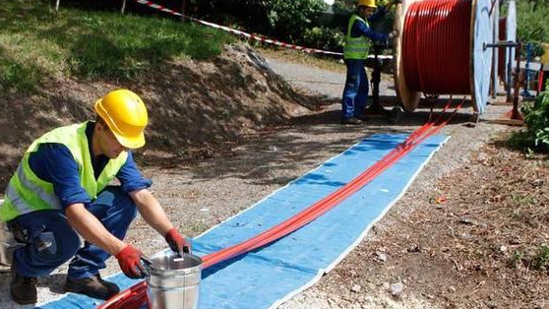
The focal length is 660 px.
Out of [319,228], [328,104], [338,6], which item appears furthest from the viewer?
[338,6]

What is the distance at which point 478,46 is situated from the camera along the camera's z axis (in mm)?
9138

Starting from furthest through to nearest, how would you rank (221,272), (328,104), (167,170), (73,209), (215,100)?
(328,104) → (215,100) → (167,170) → (221,272) → (73,209)

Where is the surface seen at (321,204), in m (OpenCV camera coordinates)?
(0.39, 0.41, 5.51)

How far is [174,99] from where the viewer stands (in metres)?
9.27

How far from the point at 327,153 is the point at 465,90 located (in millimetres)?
2849

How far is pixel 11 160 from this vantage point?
22.2 feet

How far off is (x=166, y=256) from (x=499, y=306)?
2171 mm

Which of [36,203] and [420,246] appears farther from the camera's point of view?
[420,246]

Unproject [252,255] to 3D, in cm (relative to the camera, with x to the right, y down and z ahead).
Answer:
(-15, 69, 454)

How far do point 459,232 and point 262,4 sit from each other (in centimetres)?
1532

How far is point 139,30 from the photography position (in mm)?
10796

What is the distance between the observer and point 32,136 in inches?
281

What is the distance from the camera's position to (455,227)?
528 cm

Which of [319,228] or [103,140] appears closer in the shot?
[103,140]

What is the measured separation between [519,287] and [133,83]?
6.14 meters

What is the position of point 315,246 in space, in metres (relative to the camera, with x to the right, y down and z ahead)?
(0.29, 0.66, 4.78)

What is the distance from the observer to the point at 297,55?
19209 millimetres

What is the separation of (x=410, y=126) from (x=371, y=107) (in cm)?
127

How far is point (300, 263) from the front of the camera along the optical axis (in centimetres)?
446

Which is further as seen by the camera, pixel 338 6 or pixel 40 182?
pixel 338 6

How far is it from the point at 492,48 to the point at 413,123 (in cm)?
219

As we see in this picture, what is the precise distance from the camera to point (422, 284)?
4396mm
